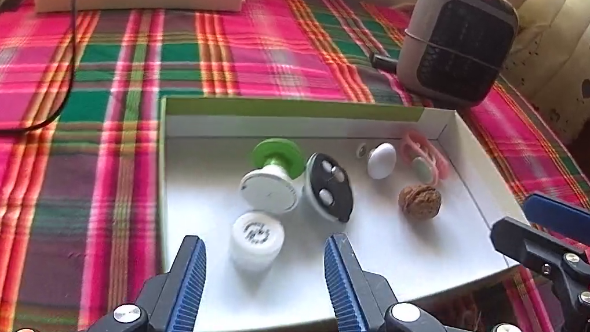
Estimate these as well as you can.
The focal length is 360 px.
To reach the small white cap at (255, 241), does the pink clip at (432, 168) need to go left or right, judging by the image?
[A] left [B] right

[A] left

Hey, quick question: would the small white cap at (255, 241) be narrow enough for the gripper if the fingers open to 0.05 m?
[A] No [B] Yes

[B] Yes

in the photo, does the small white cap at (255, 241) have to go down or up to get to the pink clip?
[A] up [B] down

[A] up

